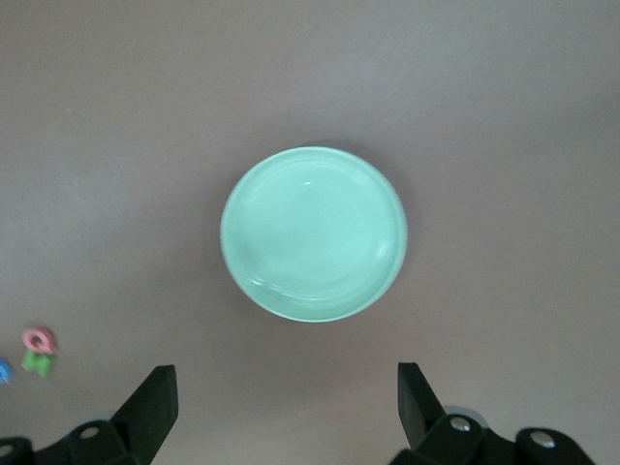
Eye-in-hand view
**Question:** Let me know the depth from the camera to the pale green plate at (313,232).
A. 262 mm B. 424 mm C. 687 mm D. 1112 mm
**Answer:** B

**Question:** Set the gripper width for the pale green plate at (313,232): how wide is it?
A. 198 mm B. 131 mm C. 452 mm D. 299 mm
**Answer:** A

